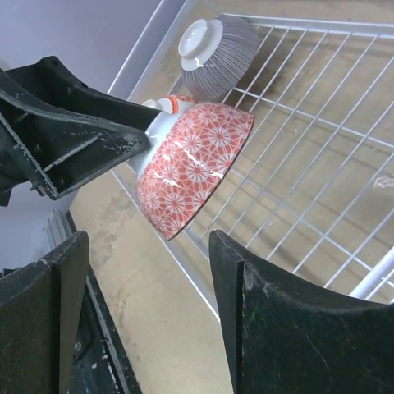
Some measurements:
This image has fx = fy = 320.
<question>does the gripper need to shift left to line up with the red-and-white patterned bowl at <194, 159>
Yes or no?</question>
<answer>no</answer>
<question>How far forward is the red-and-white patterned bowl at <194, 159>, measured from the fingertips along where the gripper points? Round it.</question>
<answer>Approx. 6cm.</answer>
